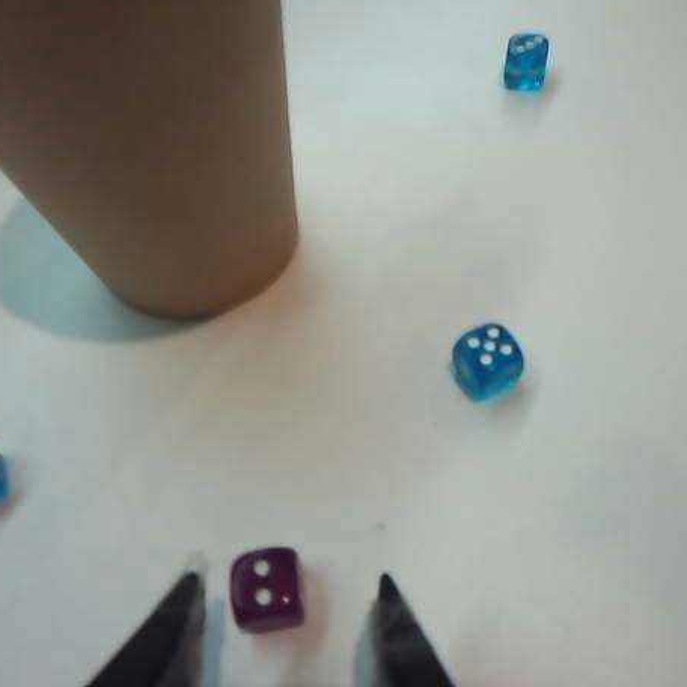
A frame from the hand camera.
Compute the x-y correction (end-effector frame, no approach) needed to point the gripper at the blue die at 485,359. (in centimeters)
Right 3.6 centimetres, then up 0.5 centimetres.
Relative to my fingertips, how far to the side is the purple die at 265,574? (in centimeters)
Left 0.6 centimetres.
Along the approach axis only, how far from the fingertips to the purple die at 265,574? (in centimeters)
About 1.9 centimetres.
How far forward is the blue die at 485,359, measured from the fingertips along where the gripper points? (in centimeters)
About 5.5 centimetres.
